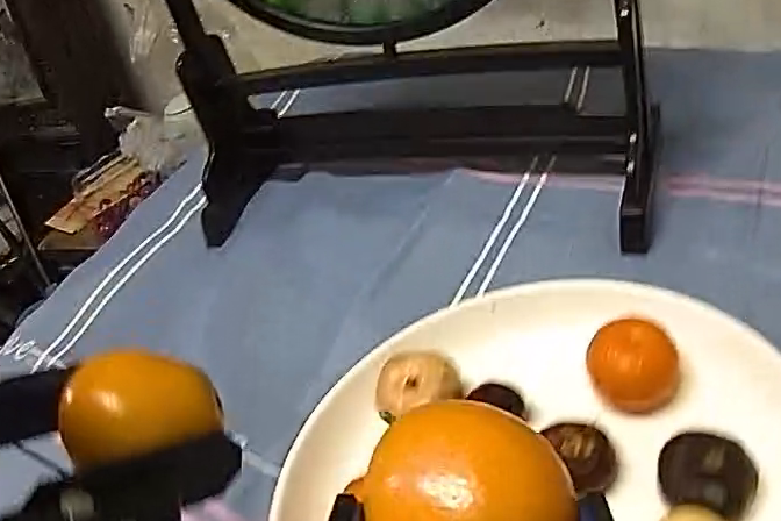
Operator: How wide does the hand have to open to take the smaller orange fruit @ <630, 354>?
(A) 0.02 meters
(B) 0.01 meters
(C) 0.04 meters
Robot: C
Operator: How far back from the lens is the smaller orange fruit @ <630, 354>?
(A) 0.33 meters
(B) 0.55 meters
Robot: A
